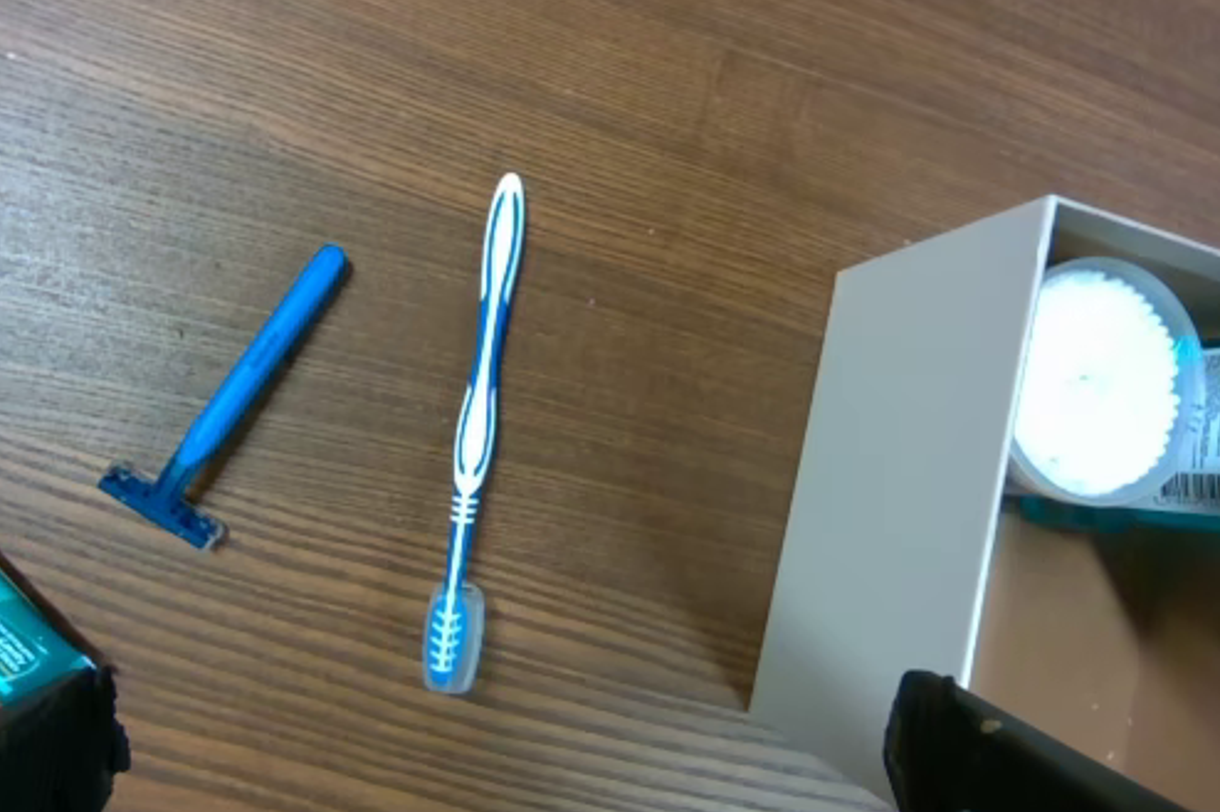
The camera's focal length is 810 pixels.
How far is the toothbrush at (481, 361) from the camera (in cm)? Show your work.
Real size ≈ 18.4 cm
Edge pixels: (447, 691), (500, 178)
Size in the image = √((500 - 447)² + (691 - 178)²) = 516 px
Distance from the camera = focal length · real size / size in the image = 810 · 18.4 / 516 = 28.9 cm
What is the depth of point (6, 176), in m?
0.269
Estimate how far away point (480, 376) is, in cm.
29.0
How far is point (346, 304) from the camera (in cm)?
28.9
